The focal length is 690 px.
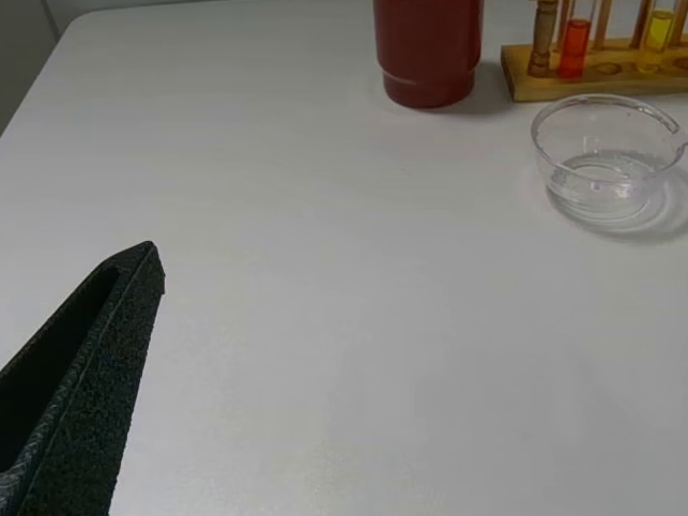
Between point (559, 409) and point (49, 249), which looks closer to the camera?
point (559, 409)

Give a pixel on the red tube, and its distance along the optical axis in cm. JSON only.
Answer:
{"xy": [574, 49], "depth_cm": 49.5}

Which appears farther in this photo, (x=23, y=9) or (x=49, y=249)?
(x=23, y=9)

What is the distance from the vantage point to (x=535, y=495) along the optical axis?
29.0cm

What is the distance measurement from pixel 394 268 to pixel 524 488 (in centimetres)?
15.1

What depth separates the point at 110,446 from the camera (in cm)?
9.9

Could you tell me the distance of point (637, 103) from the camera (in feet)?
1.565

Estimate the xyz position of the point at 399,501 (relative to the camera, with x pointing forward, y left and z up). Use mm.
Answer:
(295, -25, -106)

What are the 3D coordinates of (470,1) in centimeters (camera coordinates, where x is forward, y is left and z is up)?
(45.7, -8.4, 16.8)

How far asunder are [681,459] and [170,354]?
0.255 m

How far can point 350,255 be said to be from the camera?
1.349 ft

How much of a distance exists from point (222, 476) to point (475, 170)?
0.840 feet

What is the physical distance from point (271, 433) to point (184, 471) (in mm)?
43

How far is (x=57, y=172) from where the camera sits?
0.504m

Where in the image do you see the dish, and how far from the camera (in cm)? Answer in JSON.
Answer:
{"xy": [608, 156], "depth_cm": 44.8}

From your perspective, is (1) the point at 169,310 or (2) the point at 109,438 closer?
(2) the point at 109,438

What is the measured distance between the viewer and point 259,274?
40.7cm

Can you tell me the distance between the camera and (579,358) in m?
0.340

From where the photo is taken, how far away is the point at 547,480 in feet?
0.967
